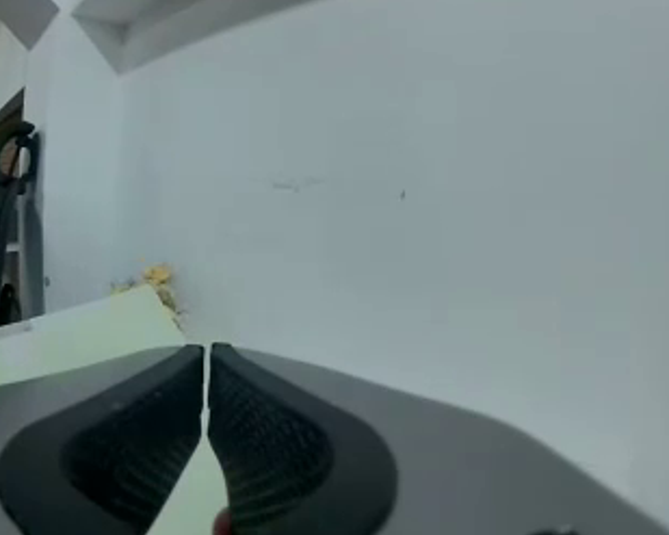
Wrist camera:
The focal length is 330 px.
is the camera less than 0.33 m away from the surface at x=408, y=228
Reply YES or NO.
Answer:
NO
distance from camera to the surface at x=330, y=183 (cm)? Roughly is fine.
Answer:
46 cm
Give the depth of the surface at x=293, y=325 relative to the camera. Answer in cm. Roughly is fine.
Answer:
53 cm
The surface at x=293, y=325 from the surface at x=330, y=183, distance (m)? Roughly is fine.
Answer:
0.23 m
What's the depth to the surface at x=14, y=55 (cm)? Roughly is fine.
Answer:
97 cm
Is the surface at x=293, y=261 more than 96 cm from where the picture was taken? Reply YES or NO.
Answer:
NO
